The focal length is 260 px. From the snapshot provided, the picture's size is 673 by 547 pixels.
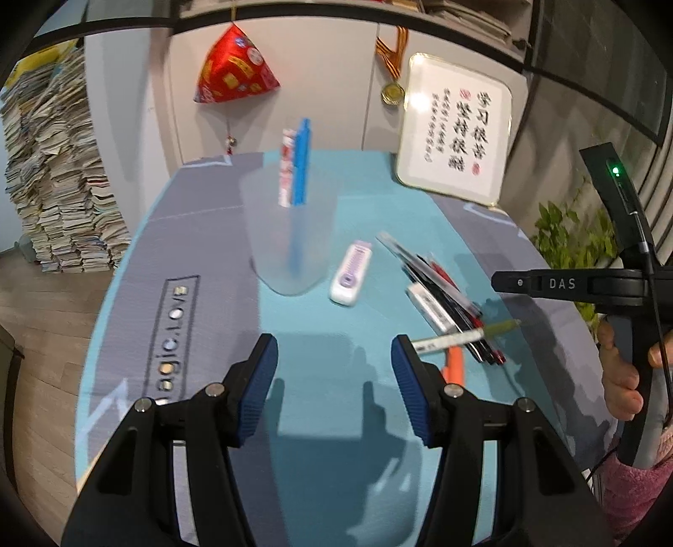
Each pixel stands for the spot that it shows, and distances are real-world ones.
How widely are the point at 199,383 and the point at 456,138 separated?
0.462 m

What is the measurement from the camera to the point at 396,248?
11.15 inches

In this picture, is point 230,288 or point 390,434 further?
point 230,288

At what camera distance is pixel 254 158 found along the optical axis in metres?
0.421

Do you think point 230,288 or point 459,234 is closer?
point 230,288

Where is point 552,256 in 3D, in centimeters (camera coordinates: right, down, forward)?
(54.1, -4.6, 48.5)

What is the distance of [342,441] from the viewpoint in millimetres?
148

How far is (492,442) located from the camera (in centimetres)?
14.5

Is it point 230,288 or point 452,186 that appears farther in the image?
point 452,186

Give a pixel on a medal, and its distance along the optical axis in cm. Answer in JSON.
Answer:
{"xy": [393, 91], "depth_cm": 53.1}

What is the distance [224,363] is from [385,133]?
689 millimetres

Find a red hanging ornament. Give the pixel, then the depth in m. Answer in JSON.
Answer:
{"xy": [236, 67], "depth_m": 0.351}

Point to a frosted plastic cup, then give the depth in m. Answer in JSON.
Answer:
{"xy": [290, 244], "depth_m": 0.186}

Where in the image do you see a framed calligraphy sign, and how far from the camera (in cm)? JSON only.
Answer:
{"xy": [454, 131], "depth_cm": 34.2}

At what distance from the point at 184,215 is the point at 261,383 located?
11.59 inches

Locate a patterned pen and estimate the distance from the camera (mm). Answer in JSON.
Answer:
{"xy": [287, 168], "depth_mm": 200}

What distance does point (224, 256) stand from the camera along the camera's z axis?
0.253 meters

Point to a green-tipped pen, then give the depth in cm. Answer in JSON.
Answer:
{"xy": [467, 337], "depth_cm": 19.6}

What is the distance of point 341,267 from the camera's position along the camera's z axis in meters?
0.237

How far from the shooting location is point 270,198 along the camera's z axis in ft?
0.667

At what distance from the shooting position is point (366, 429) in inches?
6.08

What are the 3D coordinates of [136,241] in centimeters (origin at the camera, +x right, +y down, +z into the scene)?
(-26.0, -4.3, 25.5)

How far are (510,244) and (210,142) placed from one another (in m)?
0.727
